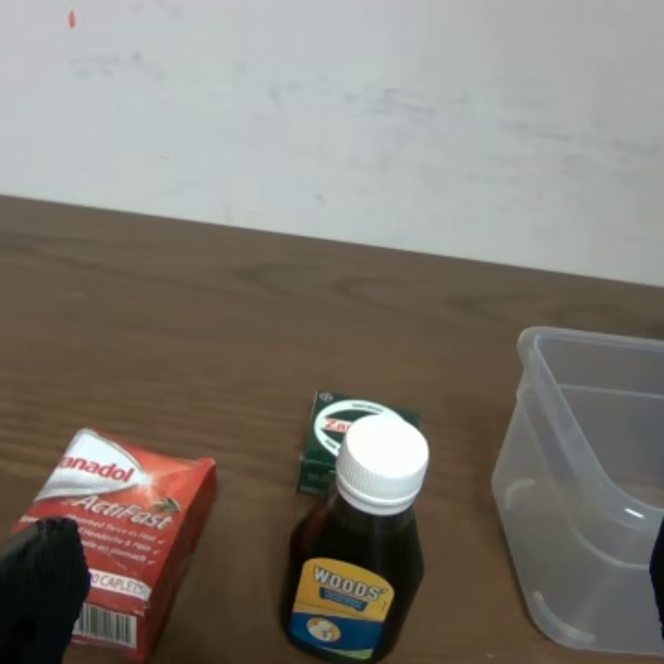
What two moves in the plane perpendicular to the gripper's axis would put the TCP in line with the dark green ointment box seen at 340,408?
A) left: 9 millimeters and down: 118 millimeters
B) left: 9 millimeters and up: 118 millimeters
A) left: 9 millimeters and down: 118 millimeters
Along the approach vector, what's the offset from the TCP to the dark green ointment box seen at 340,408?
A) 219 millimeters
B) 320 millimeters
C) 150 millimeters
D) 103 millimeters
A) 219 millimeters
